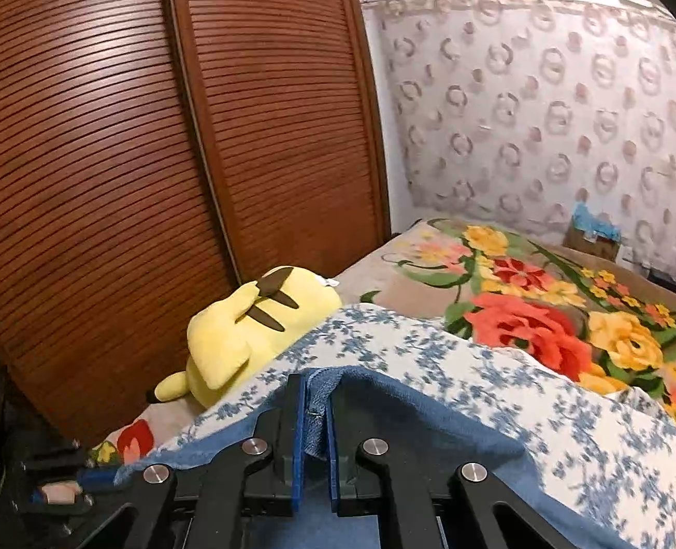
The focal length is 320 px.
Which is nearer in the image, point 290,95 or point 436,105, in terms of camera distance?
point 290,95

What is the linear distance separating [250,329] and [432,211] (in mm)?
1820

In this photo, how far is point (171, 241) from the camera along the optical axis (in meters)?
0.71

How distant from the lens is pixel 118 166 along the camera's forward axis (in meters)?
0.57

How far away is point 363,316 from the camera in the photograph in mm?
473

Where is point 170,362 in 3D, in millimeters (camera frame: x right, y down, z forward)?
(-454, 232, 767)

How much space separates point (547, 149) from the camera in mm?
1454

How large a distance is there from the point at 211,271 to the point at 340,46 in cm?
89.6

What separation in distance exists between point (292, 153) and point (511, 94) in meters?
1.42

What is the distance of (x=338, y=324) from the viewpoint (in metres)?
0.46

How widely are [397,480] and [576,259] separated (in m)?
1.36

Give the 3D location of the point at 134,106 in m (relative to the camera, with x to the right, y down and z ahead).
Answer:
(-0.446, -0.398, 0.554)

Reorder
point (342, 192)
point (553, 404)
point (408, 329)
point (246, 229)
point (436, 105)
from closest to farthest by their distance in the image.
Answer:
point (553, 404)
point (408, 329)
point (246, 229)
point (342, 192)
point (436, 105)

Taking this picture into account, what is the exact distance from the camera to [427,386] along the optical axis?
0.34m

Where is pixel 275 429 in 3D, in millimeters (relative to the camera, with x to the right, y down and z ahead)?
(-17, 43, 82)

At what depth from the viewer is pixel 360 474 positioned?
6.6 cm

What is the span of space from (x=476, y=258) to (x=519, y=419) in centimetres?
90.1

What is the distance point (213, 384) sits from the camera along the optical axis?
51.8 cm

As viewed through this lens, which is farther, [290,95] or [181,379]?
[290,95]

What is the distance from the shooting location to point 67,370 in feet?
1.76

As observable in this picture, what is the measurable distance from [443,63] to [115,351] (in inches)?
84.08

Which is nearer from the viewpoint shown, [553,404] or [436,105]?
[553,404]

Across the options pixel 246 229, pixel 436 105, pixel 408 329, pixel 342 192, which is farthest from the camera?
pixel 436 105
